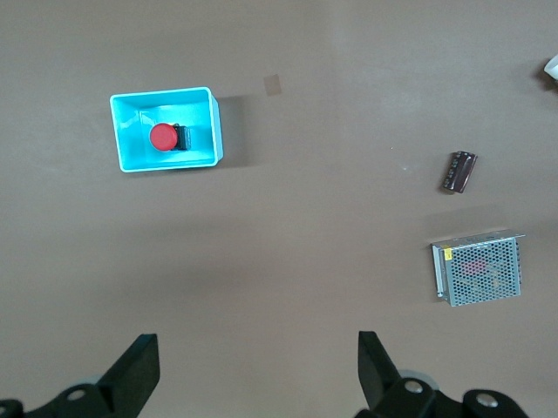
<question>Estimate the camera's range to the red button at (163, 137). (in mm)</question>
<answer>465 millimeters</answer>
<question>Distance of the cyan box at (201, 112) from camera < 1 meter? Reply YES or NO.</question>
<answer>YES</answer>
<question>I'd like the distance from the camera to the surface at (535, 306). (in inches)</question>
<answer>22.2 inches</answer>
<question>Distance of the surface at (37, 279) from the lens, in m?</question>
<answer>0.600 meters</answer>
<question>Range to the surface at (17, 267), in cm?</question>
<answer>59.8 centimeters</answer>
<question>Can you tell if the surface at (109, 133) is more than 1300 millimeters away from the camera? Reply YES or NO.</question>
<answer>NO</answer>
